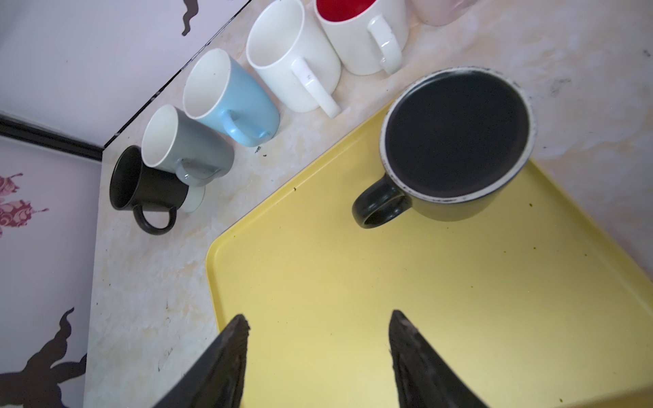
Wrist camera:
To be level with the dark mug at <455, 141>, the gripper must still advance 7 centimetres.
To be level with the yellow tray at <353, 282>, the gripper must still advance 12 centimetres.
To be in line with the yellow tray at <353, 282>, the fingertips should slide 4 centimetres right.
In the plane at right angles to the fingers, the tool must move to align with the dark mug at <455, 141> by 8 centimetres right and 5 centimetres up.
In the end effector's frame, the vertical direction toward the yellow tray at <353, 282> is down.
